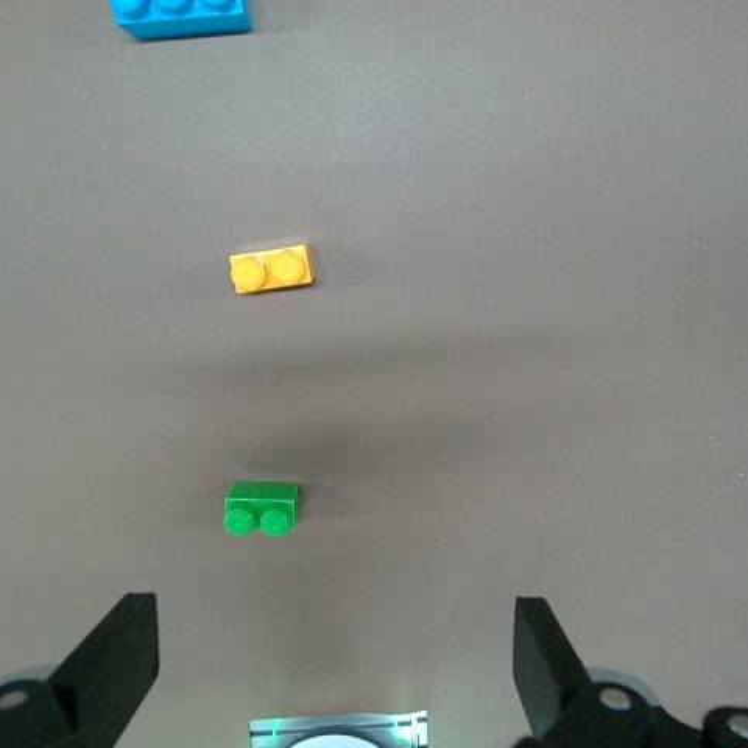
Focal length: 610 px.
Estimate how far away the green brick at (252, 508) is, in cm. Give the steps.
Physical size ≈ 6.5 cm
Edge pixels: (225, 507), (298, 510)
Size in pixels = √((298 − 225)² + (510 − 507)²) = 73 px
Distance = focal length × physical size / size in pixels = 610 × 6.5 / 73 = 54.3 cm
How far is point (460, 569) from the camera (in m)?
0.607
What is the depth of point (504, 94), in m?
0.491
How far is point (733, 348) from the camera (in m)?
0.556
